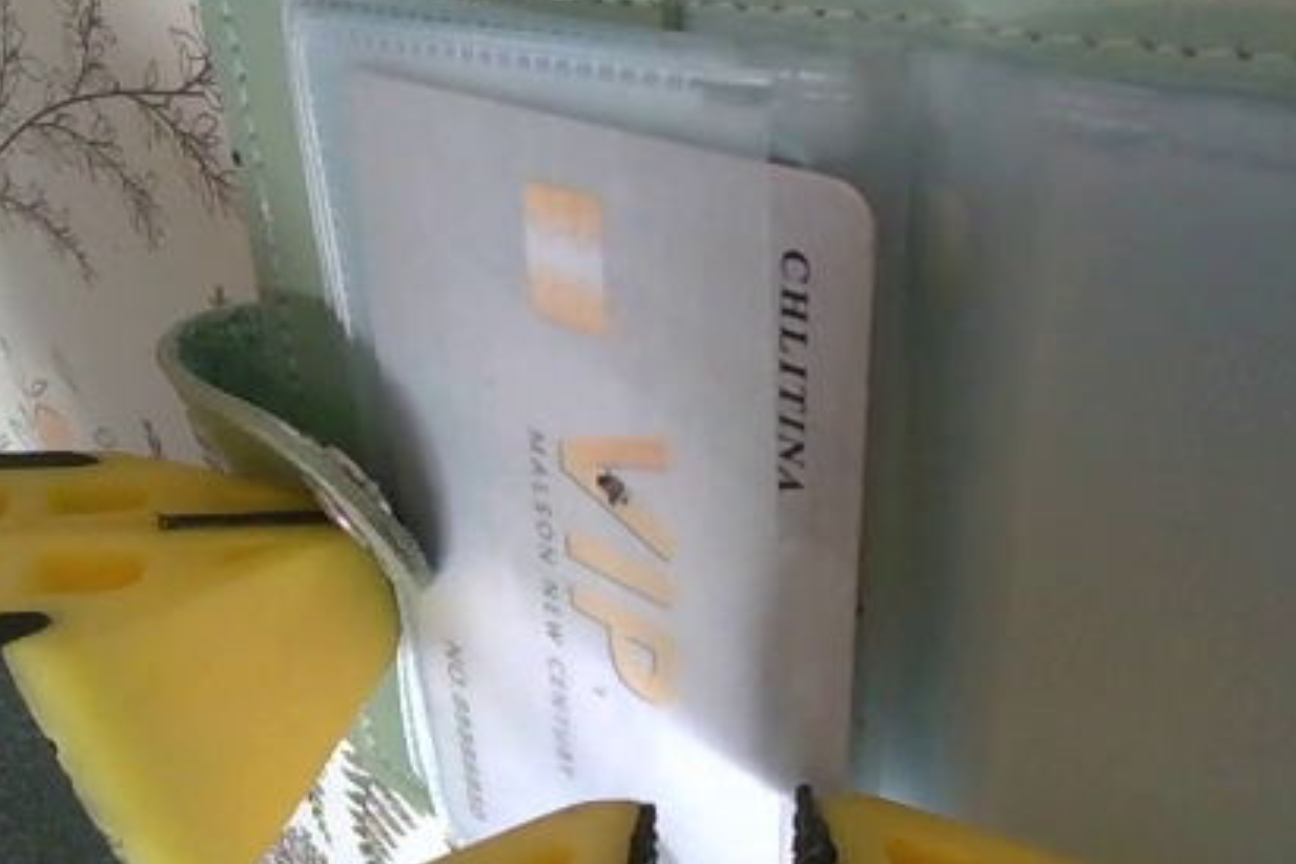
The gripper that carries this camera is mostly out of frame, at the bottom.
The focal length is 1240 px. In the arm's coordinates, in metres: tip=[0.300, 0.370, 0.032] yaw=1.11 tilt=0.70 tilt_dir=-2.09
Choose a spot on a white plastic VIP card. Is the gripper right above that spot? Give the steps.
White plastic VIP card: at (616, 323)
Spot straight below the gripper: (796, 791)
Gap right in the image ≈ -0.016 m
Gap up in the image ≈ 0.037 m
Image right, in the arm's axes = (cos(yaw), sin(yaw)) = (cos(1.11), sin(1.11)) = (0.445, 0.896)
Image up, in the arm's axes = (-sin(yaw), cos(yaw)) = (-0.896, 0.445)
Move = gap right × image right + gap up × image up = -0.016 × (0.445, 0.896) + 0.037 × (-0.896, 0.445) = (-0.040, 0.002) m
Target = tip + move = (0.300, 0.370) + (-0.040, 0.002) = (0.260, 0.372) m
Distance to move = √((-0.040)² + 0.002²) = 0.040 m
Lined up (within 0.02 m)? 0.040 ≥ 0.02, so no
